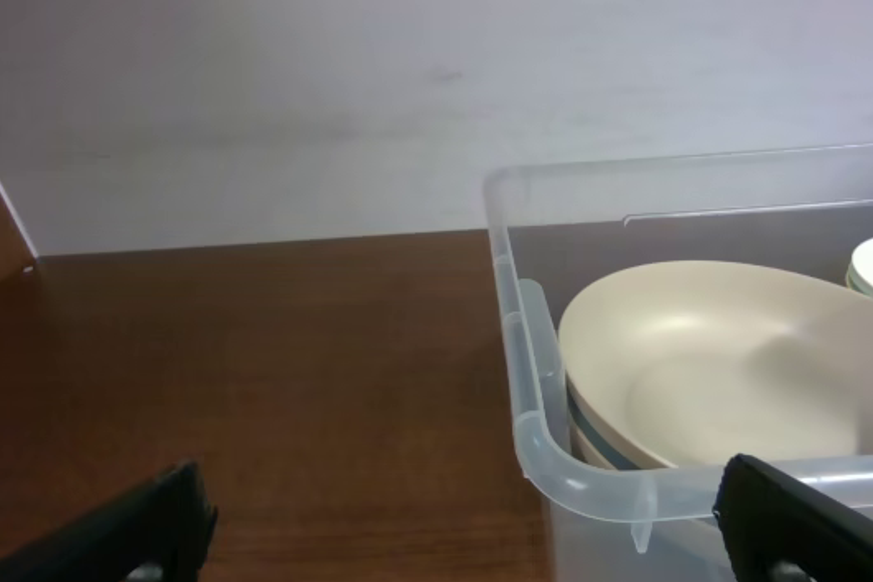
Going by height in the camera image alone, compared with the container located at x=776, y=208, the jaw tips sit lower.
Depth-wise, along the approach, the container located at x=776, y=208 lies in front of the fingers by 29.4 cm.
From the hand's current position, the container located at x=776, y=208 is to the right.
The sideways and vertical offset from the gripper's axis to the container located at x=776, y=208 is 21.5 cm right and 3.6 cm down.
